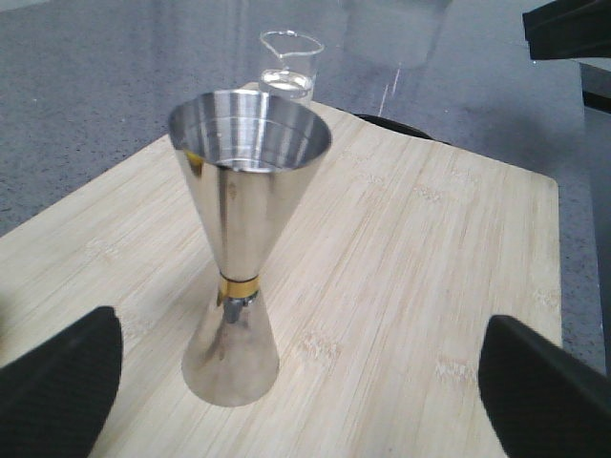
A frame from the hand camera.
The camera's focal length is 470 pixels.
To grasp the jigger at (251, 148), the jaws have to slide left.
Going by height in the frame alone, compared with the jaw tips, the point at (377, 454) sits lower.
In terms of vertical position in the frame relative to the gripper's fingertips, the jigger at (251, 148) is further up.
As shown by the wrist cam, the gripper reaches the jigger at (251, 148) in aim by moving up.
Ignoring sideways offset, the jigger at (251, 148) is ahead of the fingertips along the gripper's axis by 5.6 cm.
